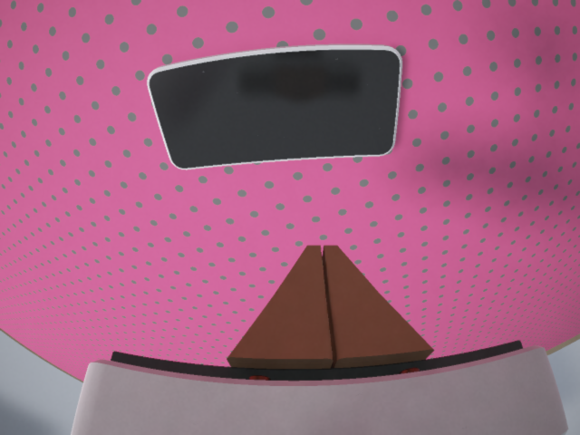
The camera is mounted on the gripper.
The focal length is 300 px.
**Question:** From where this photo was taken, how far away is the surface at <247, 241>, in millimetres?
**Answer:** 239 mm

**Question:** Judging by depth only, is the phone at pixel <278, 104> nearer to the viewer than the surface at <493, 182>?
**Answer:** yes

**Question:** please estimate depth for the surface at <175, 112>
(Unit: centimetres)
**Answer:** 15.6 cm

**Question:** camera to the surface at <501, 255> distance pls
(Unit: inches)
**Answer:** 10.1 in

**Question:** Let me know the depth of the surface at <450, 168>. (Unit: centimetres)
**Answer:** 19.0 cm

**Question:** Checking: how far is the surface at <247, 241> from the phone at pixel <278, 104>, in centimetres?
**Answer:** 12.0 cm

